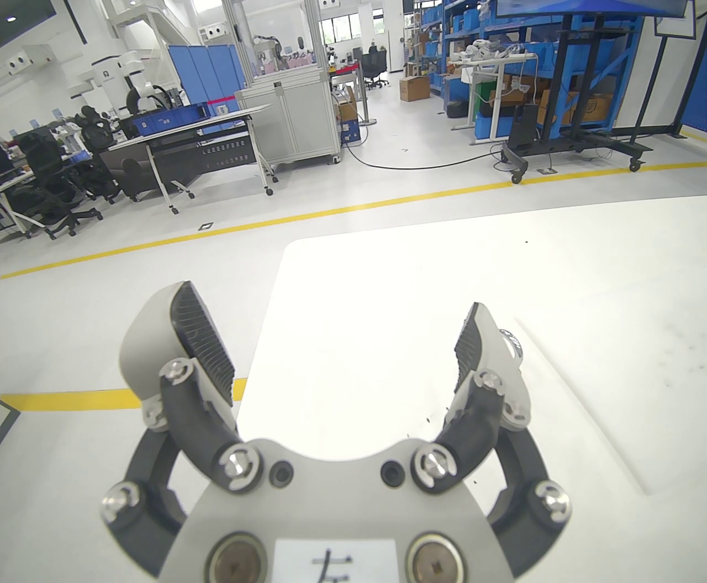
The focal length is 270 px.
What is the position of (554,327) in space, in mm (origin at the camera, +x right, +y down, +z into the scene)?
(250, 41, 304)

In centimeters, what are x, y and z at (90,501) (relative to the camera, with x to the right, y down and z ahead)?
(-88.3, 72.8, 82.3)

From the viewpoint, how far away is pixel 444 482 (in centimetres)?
5.9

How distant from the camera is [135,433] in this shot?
0.987m

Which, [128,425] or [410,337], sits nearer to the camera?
[410,337]

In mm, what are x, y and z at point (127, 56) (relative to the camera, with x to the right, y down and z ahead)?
(-2241, -2447, 2469)

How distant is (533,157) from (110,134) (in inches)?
173.45

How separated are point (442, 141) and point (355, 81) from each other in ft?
6.948

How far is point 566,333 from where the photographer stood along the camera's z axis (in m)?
0.296

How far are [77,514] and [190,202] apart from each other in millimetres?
2703

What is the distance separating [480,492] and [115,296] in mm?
2241

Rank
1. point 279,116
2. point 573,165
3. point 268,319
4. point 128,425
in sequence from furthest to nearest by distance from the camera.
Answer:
point 279,116 → point 573,165 → point 128,425 → point 268,319

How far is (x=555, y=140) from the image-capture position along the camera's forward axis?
6.470 feet

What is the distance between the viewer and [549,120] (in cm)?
189.6

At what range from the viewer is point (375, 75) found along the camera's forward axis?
16.582ft

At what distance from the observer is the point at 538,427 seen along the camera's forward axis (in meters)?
0.238

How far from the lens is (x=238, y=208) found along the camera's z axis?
2.418 m

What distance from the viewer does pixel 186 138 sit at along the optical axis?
2310mm

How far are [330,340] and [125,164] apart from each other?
3592mm

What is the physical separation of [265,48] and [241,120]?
0.866 metres

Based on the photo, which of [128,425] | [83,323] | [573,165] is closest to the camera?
[128,425]

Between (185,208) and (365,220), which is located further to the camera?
(185,208)

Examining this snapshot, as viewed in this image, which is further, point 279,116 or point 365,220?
point 279,116
